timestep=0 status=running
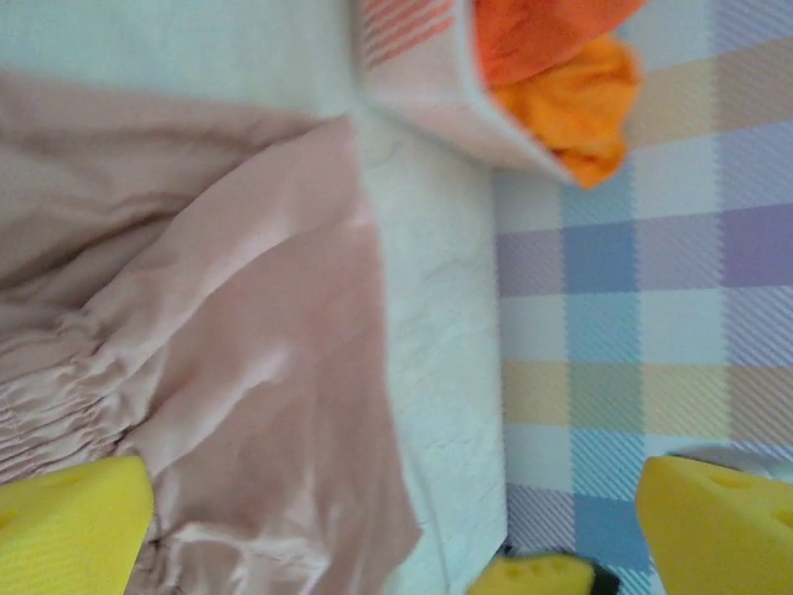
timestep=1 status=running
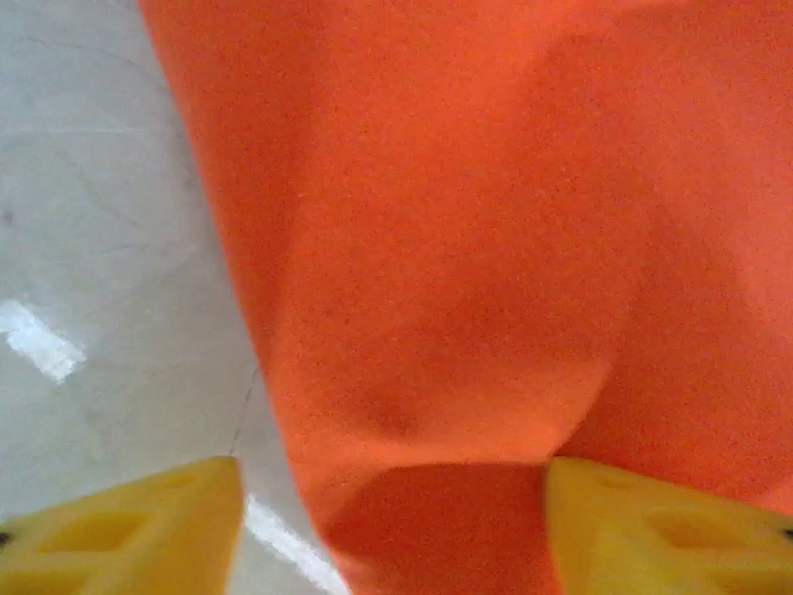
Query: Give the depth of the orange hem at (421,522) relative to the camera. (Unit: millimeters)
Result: 93 mm from the camera.
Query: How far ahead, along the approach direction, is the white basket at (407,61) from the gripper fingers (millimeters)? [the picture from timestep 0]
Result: The white basket at (407,61): 296 mm.
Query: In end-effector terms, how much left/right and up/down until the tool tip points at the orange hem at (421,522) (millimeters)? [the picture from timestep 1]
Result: Shift it 5 mm right and 7 mm down.
